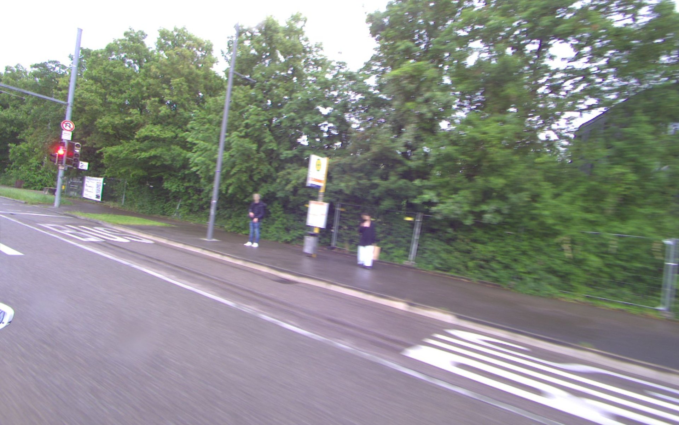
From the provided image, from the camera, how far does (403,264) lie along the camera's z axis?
1278cm

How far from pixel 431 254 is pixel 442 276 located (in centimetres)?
88

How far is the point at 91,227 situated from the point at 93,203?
16355mm

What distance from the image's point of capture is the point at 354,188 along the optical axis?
49.5ft

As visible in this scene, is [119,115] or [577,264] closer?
[577,264]

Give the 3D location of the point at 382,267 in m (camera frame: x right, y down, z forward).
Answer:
(1.47, 1.56, 12.33)

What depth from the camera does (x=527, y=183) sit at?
409 inches

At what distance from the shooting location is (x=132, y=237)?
12.7 metres

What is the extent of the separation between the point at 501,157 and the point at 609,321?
15.9 ft

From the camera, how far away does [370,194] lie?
1381cm

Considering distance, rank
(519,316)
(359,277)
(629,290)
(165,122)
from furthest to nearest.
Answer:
(165,122) → (629,290) → (359,277) → (519,316)

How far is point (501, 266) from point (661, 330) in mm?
4157

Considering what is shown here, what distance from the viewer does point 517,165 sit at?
37.5 ft

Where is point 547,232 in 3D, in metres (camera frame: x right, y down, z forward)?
(6.17, 0.29, 10.42)

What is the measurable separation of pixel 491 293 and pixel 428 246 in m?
3.40

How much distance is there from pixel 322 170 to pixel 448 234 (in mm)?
5064

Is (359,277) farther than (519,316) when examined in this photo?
Yes

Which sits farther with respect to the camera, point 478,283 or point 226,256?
point 478,283

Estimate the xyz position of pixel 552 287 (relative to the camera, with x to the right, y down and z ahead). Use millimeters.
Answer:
(6120, 1811, 10096)

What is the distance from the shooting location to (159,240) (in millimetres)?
12478

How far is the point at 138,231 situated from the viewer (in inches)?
527

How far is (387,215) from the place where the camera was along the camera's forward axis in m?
14.3

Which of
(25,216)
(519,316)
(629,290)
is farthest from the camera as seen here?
(25,216)
